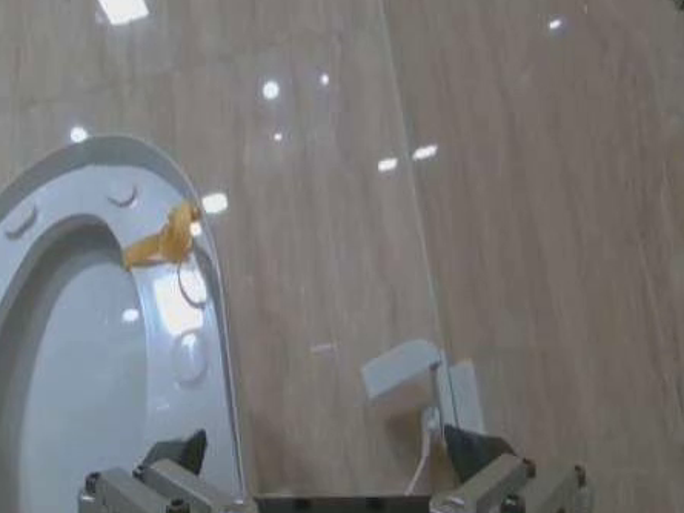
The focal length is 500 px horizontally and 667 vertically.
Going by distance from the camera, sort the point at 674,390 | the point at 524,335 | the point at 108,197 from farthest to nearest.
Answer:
the point at 108,197
the point at 524,335
the point at 674,390

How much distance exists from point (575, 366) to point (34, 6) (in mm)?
1056

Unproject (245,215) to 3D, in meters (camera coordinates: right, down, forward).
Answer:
(-0.176, -0.055, 0.898)

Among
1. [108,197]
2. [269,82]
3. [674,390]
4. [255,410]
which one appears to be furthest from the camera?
[269,82]

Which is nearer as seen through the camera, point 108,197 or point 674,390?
point 674,390

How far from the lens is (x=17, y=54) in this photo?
3.078ft

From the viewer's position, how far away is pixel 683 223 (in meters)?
0.279

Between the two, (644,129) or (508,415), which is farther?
(508,415)

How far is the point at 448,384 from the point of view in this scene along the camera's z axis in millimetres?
703

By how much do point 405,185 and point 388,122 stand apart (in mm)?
96

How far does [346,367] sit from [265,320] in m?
0.154

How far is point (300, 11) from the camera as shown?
0.974 m

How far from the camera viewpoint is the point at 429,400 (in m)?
0.781

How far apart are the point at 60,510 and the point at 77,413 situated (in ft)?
0.264

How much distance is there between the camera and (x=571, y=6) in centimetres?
36.1

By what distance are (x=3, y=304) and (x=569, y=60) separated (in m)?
0.606

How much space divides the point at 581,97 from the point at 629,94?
1.99 inches

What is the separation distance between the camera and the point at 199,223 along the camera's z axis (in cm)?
54.4

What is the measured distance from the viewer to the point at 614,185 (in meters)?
0.335

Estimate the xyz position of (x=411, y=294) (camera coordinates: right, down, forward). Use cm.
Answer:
(11.8, 4.9, 87.6)

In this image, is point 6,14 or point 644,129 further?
point 6,14

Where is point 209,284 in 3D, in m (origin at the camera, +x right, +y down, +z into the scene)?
(-0.141, 0.022, 0.525)

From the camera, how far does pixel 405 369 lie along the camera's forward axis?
71.1cm
